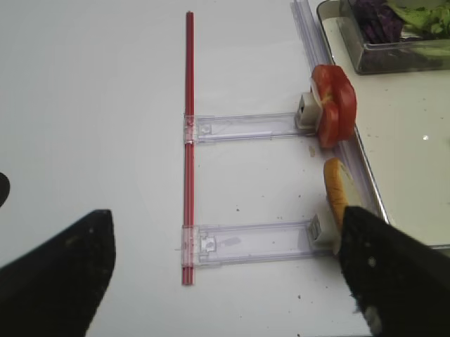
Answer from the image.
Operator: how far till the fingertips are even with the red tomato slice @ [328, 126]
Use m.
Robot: The red tomato slice @ [328, 126] is 0.230 metres ahead.
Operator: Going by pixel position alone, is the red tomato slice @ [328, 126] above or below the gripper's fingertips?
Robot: The red tomato slice @ [328, 126] appears above the gripper's fingertips in the image.
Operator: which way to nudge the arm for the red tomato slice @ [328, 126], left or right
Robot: For the red tomato slice @ [328, 126], it's right.
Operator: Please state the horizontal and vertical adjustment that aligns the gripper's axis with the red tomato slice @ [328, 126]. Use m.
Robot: In the end effector's frame, pointing the fingers straight at the red tomato slice @ [328, 126] calls for a shift of 0.105 metres to the right and 0.033 metres down.
